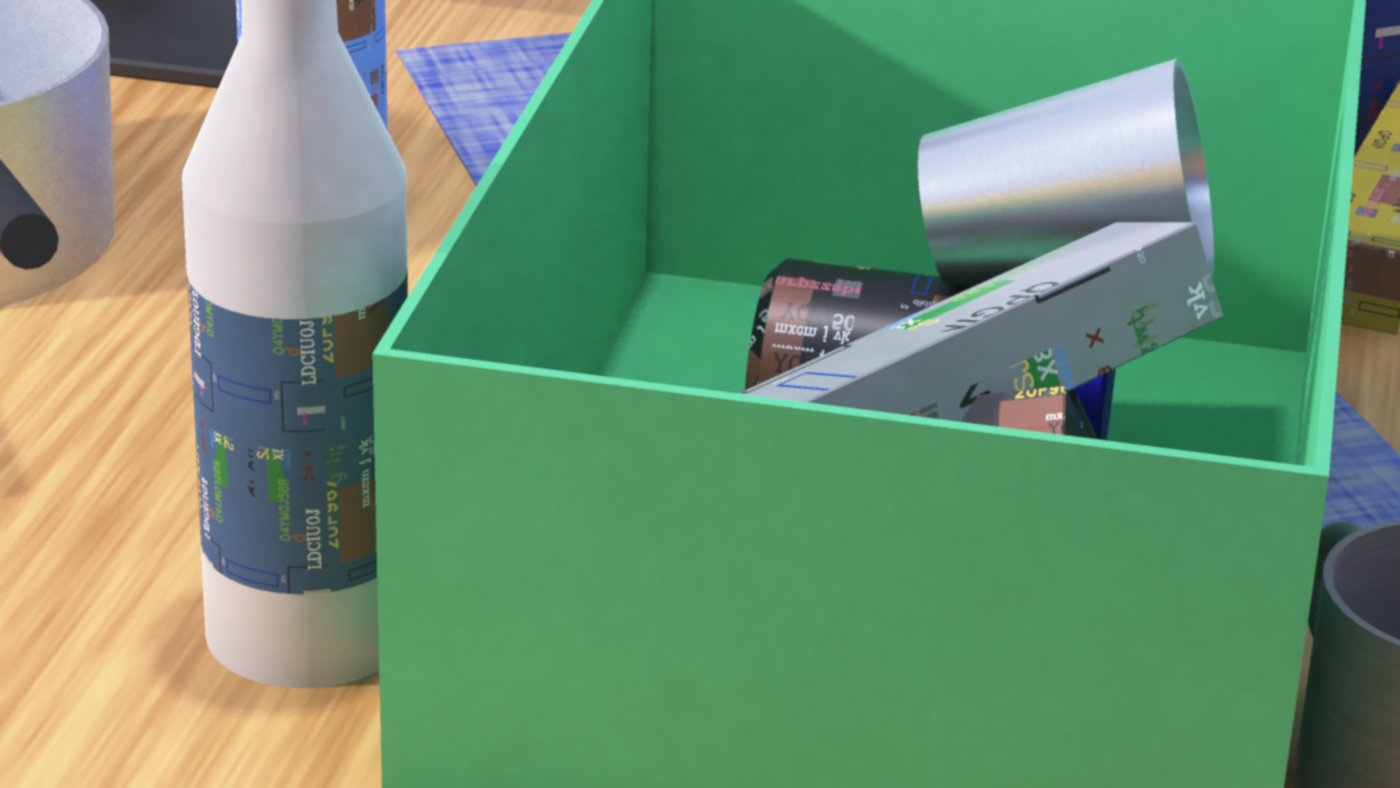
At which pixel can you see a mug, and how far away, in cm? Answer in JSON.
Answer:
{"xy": [1353, 662], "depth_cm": 108.6}

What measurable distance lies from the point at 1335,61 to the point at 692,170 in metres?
0.280

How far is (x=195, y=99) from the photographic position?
63.69 inches

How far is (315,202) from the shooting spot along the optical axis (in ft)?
3.569

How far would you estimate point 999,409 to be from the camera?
1.103 meters

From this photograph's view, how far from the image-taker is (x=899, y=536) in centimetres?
103.2

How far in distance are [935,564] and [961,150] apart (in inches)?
10.12

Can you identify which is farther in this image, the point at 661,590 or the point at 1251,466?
the point at 661,590

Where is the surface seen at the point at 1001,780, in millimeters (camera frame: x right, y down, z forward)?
(98, 126, 1069)

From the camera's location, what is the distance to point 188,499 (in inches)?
50.73

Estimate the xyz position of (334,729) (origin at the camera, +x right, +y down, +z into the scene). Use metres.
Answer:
(-0.129, 0.118, 1.156)

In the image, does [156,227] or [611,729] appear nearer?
[611,729]

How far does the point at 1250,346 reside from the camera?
141.6 cm

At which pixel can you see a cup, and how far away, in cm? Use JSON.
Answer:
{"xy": [1064, 173], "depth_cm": 122.3}

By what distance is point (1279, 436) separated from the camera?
1.349 metres

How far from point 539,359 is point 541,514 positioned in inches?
8.52

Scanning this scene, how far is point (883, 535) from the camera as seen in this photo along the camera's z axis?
3.390ft

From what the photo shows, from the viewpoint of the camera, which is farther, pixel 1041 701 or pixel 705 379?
pixel 705 379

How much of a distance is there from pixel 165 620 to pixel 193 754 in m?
0.086
